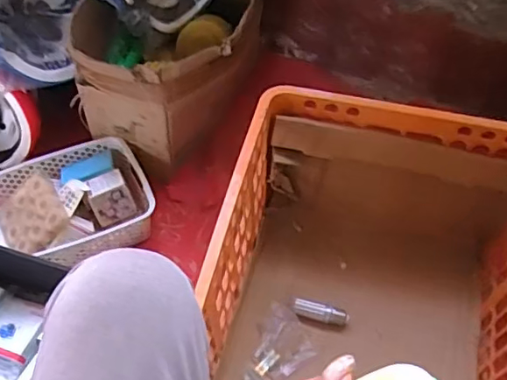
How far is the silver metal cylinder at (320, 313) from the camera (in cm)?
85.1
